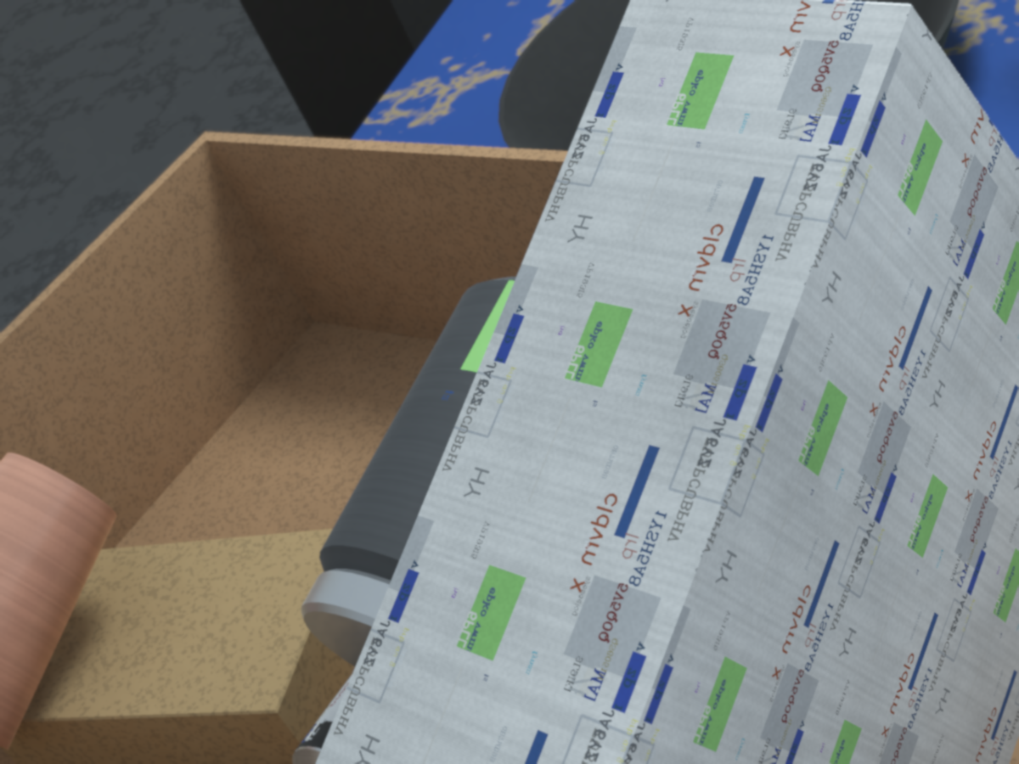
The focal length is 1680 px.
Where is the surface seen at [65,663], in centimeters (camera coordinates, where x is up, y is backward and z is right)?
(-11.5, -68.4, -18.1)

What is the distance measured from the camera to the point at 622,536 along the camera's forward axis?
0.294m

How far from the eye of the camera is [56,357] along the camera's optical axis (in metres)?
0.751

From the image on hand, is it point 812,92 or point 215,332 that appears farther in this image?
point 215,332

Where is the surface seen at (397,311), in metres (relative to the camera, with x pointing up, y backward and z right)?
(0.034, -0.814, -0.054)

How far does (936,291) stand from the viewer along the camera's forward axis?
0.331m

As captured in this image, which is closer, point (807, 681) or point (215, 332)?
point (807, 681)

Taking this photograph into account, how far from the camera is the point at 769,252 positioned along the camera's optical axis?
0.981 feet

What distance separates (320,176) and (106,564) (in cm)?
19.8

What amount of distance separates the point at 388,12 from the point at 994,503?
1502 mm

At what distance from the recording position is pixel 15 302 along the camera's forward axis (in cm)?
306.7

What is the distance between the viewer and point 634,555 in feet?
0.957

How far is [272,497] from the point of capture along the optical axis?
772 millimetres

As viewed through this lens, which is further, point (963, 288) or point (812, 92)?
point (963, 288)

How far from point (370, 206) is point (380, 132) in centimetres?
24.9

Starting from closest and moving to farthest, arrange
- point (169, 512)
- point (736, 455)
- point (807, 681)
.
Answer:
point (736, 455)
point (807, 681)
point (169, 512)

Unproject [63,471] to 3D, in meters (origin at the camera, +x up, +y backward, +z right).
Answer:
(-0.041, -0.762, -0.202)

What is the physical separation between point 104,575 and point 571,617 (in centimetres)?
46.4

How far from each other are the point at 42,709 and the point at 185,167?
265 mm

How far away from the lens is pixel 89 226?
3.182 metres

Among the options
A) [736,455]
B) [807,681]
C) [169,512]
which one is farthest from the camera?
[169,512]

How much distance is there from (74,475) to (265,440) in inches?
3.62

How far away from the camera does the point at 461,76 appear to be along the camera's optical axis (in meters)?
1.013
